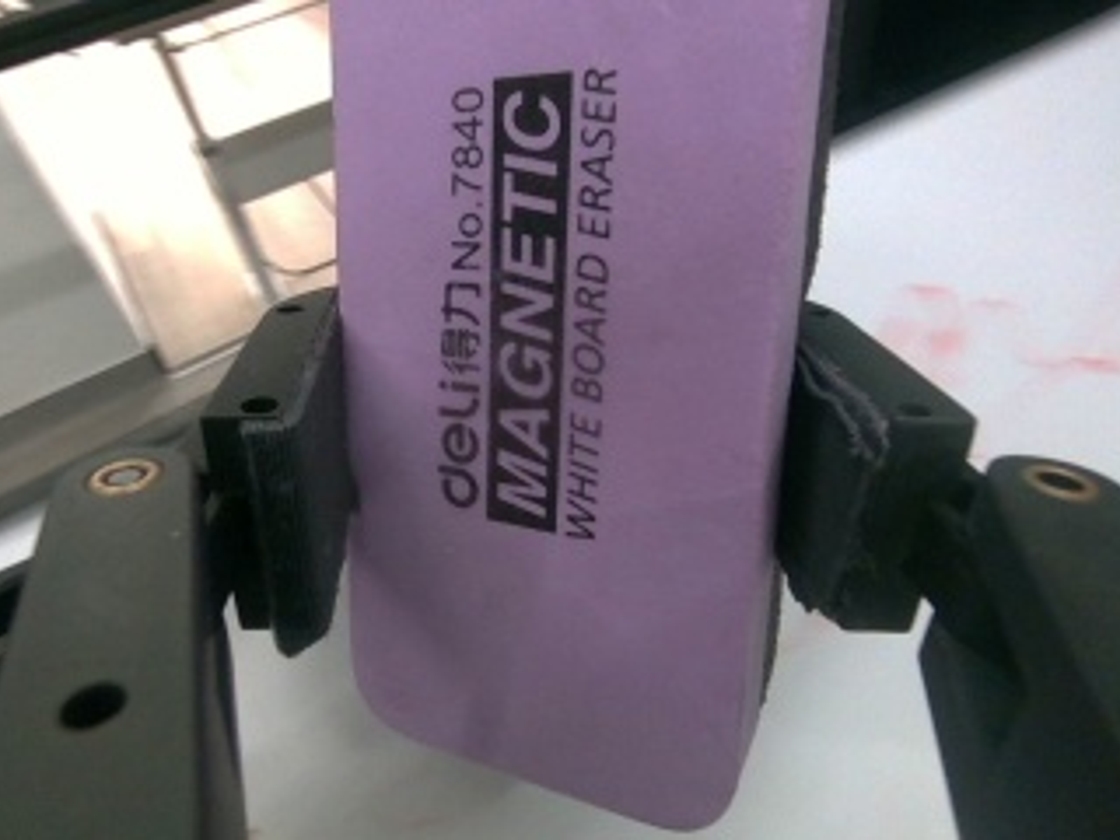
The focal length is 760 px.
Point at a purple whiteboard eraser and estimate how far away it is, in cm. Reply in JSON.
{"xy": [582, 138], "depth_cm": 8.1}
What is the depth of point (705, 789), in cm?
9.5
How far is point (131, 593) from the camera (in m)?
0.062
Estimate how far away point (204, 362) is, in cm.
167.3
